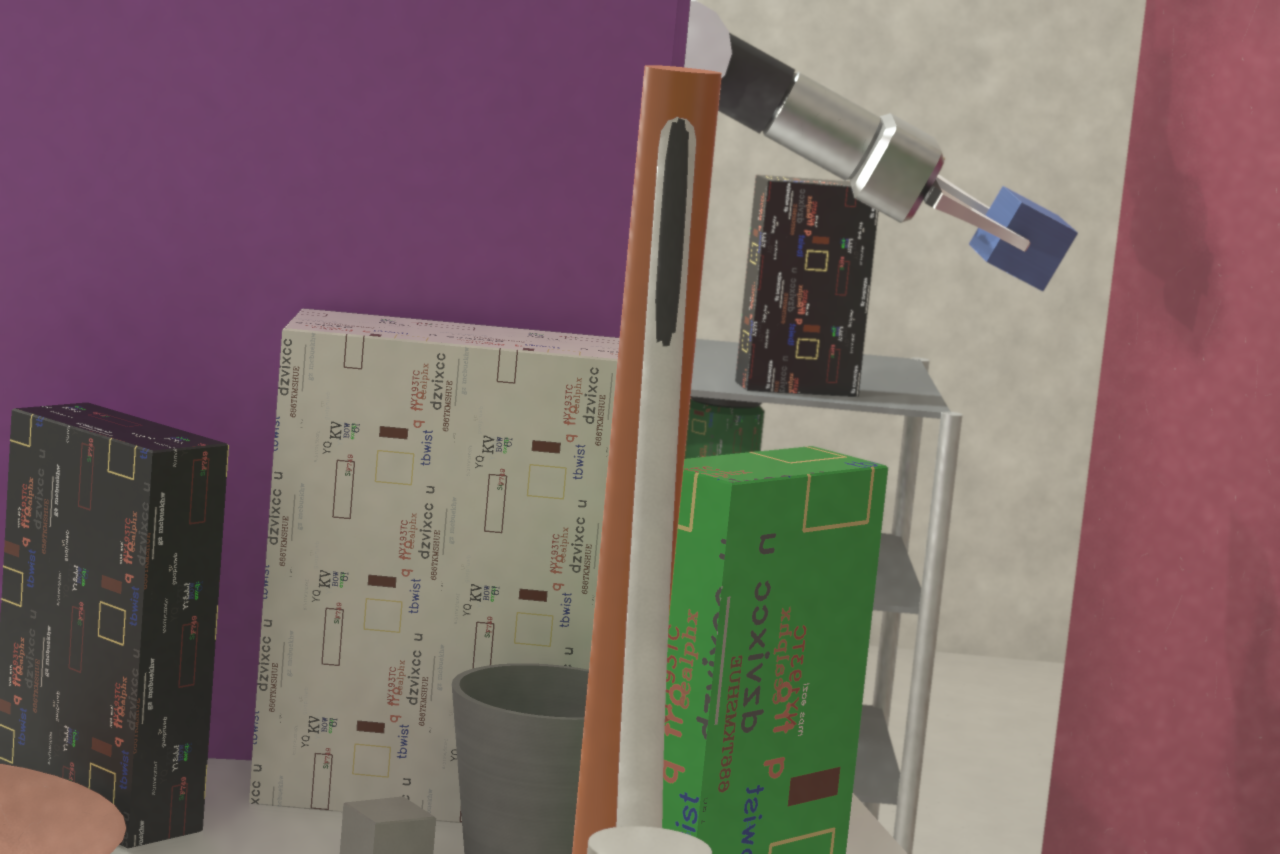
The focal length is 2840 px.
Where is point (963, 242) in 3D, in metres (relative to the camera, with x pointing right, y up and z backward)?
(0.528, 0.301, -4.633)

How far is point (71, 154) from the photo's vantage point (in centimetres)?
118.8

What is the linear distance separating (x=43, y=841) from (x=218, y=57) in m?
0.33

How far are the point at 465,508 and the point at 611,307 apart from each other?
122mm

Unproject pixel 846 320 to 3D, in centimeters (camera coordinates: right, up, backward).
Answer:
(16.5, 8.5, -226.9)

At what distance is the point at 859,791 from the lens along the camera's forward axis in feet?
7.60

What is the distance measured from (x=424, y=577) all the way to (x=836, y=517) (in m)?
0.20

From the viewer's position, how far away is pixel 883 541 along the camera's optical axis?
2.51 meters

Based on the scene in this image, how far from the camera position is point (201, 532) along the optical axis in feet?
3.67

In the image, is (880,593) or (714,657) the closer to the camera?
(714,657)

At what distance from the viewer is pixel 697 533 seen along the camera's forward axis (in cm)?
103.3

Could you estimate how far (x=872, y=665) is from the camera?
4.63 metres

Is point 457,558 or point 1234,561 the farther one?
point 1234,561

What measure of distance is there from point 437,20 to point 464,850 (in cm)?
34.7

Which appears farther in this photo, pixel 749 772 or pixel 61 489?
pixel 61 489

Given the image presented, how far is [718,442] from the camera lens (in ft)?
7.86

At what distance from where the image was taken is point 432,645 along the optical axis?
117.5 cm

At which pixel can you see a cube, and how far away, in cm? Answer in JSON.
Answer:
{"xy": [1031, 227], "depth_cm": 175.0}
